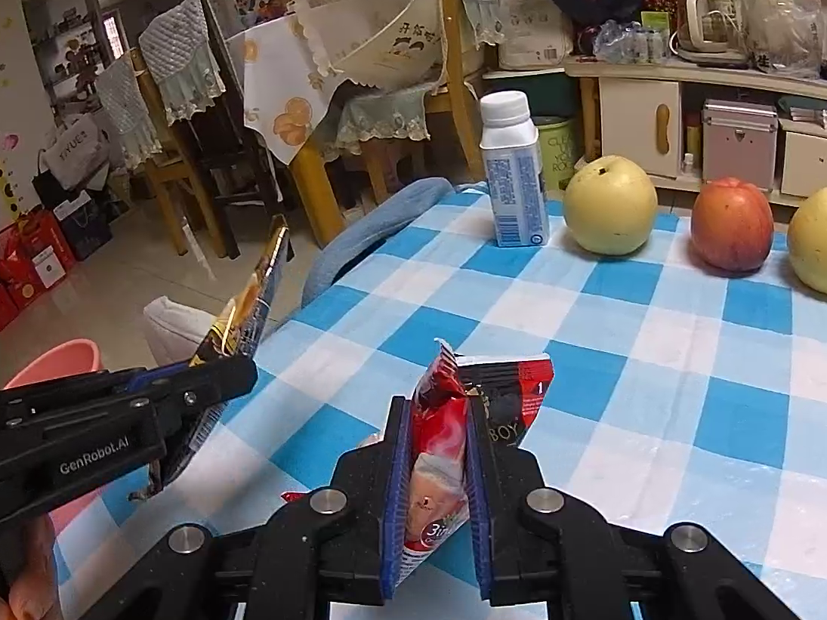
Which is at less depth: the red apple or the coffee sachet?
the coffee sachet
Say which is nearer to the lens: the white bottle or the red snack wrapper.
The red snack wrapper, I think.
